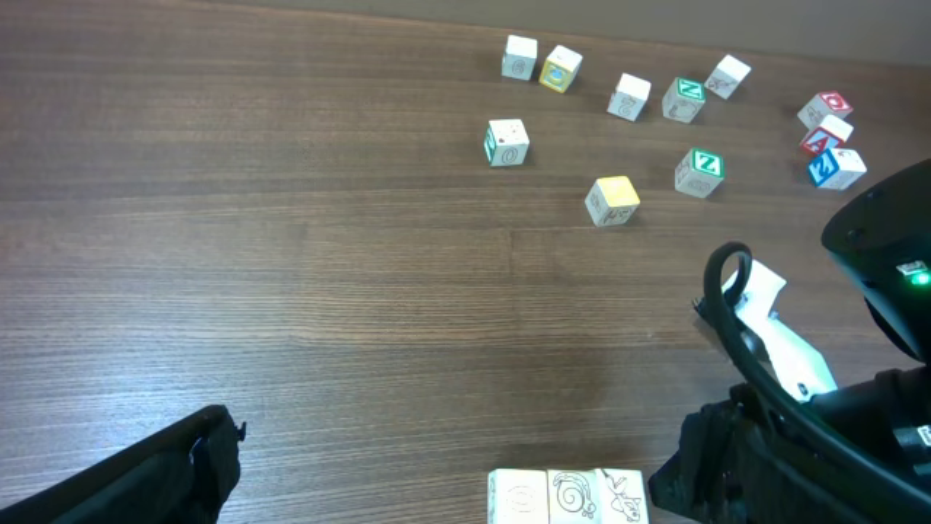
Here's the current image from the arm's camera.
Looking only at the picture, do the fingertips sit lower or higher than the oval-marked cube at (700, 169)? lower
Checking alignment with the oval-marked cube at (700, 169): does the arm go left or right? right
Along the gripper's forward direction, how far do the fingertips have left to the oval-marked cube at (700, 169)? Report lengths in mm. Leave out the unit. 348
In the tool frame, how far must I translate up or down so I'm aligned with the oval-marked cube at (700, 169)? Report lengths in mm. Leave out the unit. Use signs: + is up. -38
